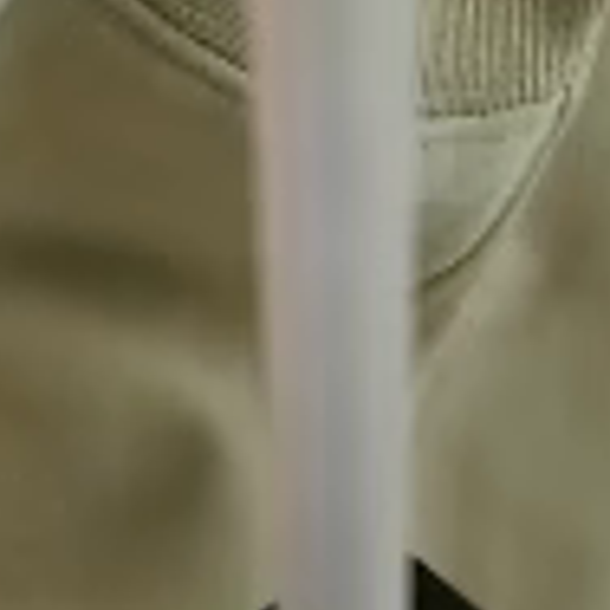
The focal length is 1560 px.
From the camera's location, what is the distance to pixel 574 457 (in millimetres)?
297

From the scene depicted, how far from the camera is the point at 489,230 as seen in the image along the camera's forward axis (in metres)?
0.302

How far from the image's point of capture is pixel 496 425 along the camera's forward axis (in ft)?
0.984

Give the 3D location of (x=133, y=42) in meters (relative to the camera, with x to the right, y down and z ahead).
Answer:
(-0.029, -0.045, 0.270)

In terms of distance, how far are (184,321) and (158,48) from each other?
0.156ft

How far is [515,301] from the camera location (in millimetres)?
309

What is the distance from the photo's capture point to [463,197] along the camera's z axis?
0.292m

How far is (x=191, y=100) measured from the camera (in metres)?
0.270

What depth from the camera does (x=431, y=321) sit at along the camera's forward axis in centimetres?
29.8

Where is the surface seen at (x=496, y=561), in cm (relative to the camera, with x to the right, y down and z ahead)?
(3.6, 4.8, 28.8)

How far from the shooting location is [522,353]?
1.003 feet

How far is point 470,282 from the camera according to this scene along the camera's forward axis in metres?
0.303

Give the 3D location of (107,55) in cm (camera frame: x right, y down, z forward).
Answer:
(-3.4, -4.2, 26.8)
